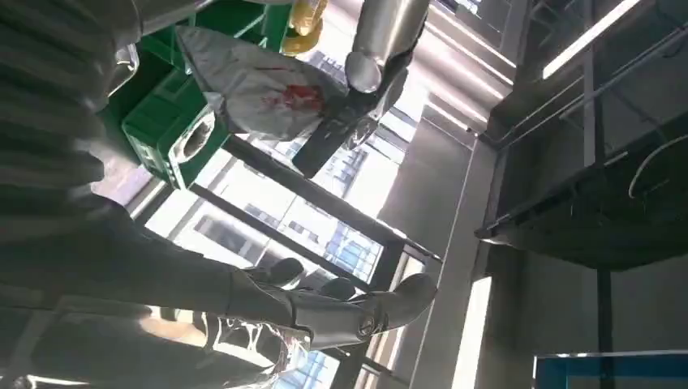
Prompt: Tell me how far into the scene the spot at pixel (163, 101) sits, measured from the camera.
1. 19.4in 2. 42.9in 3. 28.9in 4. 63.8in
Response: 3

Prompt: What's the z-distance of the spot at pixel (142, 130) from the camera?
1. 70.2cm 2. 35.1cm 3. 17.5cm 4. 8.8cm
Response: 1

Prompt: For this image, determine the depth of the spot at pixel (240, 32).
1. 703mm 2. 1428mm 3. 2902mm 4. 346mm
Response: 1

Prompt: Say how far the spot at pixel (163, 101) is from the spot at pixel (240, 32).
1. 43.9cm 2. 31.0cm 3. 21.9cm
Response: 3

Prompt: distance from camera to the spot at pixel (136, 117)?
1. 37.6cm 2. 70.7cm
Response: 2

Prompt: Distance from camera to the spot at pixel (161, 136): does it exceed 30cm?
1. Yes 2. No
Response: 1

